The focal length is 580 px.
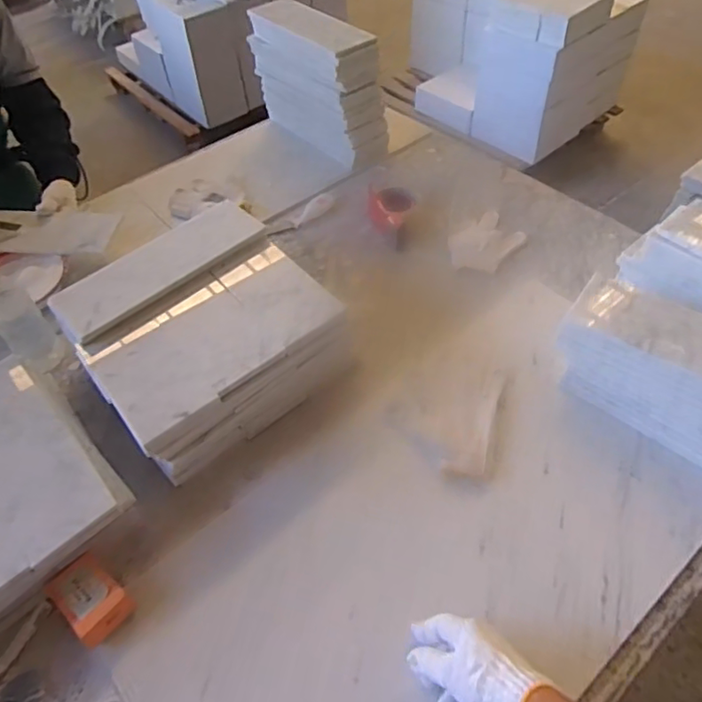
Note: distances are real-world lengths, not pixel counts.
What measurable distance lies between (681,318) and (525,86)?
68.05 inches

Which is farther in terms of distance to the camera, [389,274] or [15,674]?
[389,274]

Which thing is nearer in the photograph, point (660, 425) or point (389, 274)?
point (660, 425)

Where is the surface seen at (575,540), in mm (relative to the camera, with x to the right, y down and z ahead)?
(264, 221, 711)

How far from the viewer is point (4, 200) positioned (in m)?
1.162

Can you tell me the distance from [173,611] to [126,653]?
6.1 centimetres

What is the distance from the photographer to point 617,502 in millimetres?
735

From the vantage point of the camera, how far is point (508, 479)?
756mm

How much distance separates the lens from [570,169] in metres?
2.227

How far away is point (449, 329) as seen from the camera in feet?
3.033

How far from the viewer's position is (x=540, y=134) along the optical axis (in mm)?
2229

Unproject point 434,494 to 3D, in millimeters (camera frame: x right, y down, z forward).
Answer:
(103, 176, 742)

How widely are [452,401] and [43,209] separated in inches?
31.79

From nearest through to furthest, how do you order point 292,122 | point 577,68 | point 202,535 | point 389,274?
point 202,535 → point 389,274 → point 292,122 → point 577,68

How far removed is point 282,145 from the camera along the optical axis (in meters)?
1.230

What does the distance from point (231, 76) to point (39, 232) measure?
1.803 metres

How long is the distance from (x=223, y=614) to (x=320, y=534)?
140 millimetres

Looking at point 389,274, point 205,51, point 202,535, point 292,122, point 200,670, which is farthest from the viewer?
point 205,51

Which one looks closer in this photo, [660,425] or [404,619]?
[404,619]

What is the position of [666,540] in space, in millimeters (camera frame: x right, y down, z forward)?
(367, 218, 704)

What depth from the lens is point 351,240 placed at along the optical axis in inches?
42.27

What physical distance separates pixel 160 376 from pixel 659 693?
1268mm

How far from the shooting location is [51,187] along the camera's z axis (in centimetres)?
109.4
